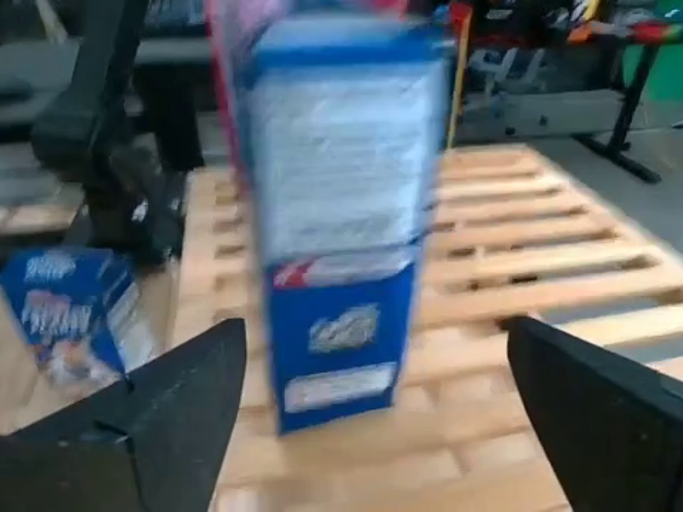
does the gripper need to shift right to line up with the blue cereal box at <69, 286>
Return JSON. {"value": false}
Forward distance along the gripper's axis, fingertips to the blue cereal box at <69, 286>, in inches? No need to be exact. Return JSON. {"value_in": 7}
